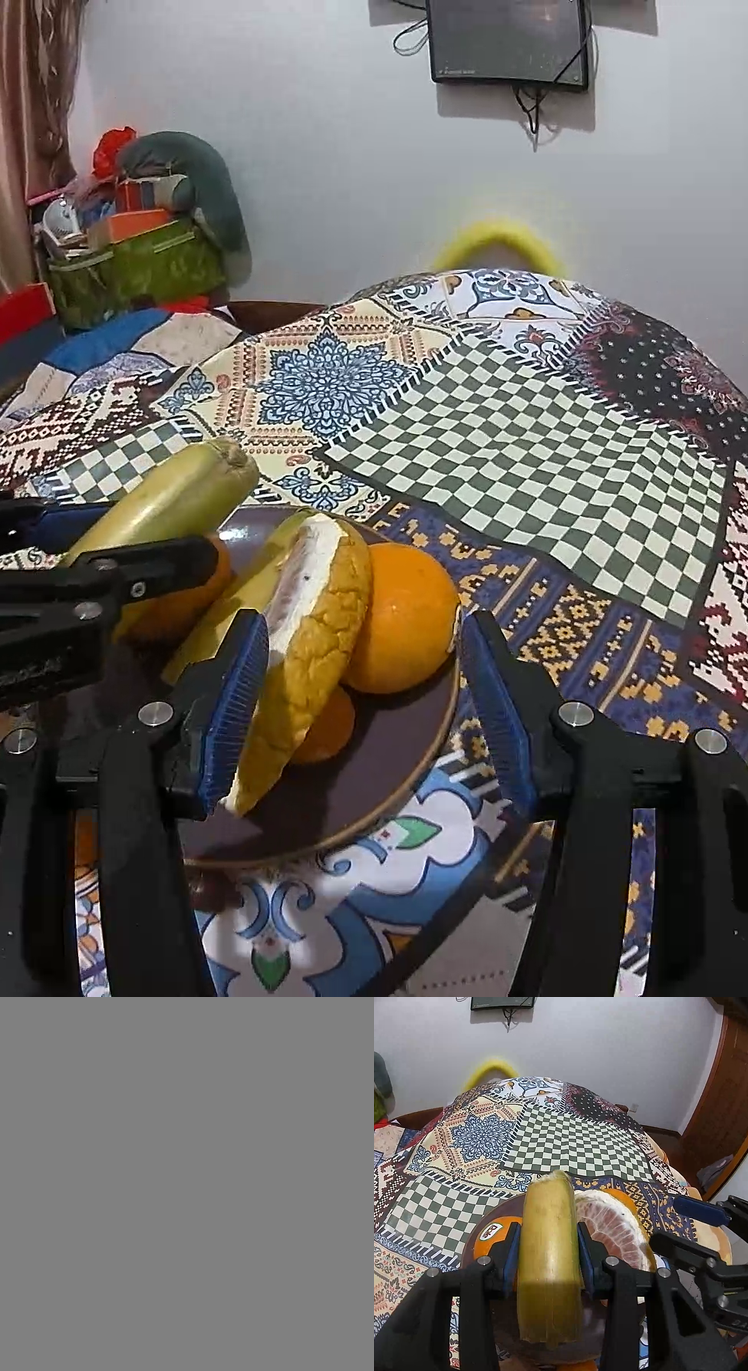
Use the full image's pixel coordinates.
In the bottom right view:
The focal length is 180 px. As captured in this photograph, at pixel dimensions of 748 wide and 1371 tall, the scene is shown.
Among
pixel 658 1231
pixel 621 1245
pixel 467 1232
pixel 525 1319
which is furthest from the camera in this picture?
pixel 467 1232

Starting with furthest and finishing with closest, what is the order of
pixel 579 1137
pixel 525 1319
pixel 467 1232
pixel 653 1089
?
pixel 653 1089 → pixel 579 1137 → pixel 467 1232 → pixel 525 1319

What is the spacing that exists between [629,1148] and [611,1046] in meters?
1.217

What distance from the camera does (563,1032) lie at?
0.892 m

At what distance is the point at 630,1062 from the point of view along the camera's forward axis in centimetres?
114.1

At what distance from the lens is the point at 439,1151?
10.08 inches

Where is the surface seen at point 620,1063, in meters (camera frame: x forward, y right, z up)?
(1.141, 0.506, 0.982)

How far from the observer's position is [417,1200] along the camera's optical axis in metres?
0.172

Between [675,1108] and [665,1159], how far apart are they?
1670 mm

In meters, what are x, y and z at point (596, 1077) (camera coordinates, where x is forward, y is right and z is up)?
(1.229, 0.302, 0.851)

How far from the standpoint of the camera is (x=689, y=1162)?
5.082ft

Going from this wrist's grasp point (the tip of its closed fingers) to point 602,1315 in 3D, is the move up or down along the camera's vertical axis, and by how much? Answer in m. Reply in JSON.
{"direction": "down", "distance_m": 0.091}

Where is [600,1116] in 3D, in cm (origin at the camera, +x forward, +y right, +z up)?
(44.3, 10.7, 18.1)

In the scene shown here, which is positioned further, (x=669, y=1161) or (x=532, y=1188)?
(x=669, y=1161)

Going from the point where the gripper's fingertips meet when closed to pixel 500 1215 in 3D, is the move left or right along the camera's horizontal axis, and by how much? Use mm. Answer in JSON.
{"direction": "left", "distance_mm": 58}

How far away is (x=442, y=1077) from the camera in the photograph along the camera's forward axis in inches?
35.15

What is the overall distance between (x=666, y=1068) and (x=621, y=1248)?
1.838 meters

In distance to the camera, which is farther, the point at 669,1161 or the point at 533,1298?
the point at 669,1161

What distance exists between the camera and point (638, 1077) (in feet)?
4.149

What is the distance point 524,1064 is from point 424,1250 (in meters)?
1.290

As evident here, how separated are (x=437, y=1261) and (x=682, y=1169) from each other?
1.878 metres

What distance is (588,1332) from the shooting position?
116 millimetres

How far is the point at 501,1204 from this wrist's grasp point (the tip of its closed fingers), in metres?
0.090

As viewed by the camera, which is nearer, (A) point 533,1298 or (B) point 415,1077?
(A) point 533,1298

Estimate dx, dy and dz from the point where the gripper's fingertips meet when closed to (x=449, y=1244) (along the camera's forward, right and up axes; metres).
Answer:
(0.025, -0.110, -0.033)

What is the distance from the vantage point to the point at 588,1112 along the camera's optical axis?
436mm

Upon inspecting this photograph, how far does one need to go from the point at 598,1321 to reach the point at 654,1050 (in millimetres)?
1772
